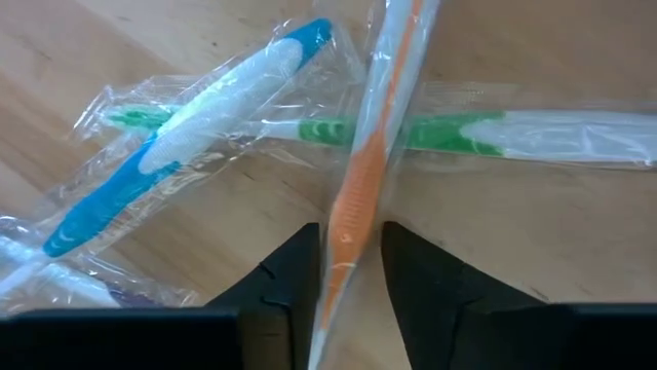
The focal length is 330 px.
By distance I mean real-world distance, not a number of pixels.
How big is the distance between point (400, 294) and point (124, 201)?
0.09 metres

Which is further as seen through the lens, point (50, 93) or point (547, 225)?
point (50, 93)

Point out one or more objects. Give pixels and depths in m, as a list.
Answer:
- orange toothbrush (364, 170): 0.098 m
- blue toothbrush (155, 165): 0.101 m
- green toothbrush (452, 135): 0.100 m

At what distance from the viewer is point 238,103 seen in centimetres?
10.1

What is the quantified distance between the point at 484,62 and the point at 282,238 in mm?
84

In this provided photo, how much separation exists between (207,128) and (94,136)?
0.07 m

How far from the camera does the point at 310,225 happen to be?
10.2cm

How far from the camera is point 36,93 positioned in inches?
5.50

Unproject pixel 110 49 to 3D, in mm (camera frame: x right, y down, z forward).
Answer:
(-84, -52, 129)

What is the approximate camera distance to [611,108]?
0.09 meters

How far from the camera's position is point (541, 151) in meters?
0.10

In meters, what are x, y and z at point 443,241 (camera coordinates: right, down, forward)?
(0.036, 0.018, 0.103)

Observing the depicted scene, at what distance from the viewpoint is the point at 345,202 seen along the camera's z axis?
0.10 metres

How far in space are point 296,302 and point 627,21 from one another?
0.11 metres

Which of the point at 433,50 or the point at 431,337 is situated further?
the point at 433,50

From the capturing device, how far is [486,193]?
100 millimetres

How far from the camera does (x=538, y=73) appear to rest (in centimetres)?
9.5

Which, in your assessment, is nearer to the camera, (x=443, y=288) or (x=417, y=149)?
(x=443, y=288)
